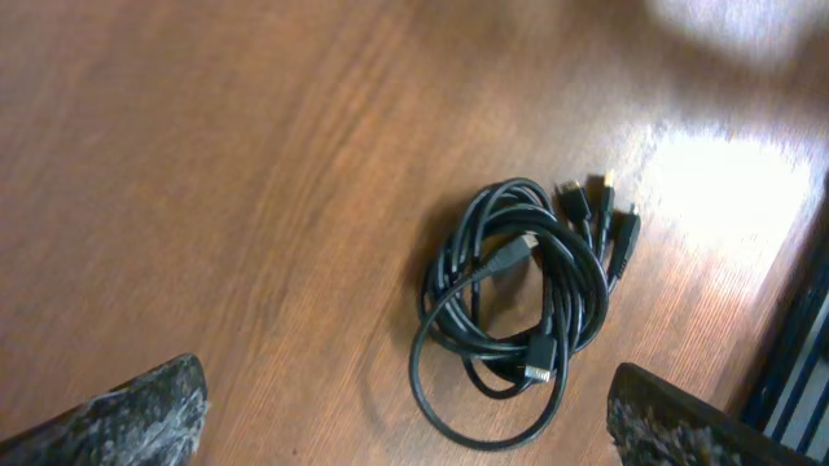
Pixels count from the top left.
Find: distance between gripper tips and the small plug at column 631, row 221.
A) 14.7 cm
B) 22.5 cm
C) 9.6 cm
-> B
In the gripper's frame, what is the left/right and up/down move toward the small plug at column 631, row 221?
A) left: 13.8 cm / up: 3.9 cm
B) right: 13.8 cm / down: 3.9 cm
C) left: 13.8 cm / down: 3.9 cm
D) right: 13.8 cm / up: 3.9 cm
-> B
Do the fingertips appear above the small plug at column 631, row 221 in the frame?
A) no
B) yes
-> A
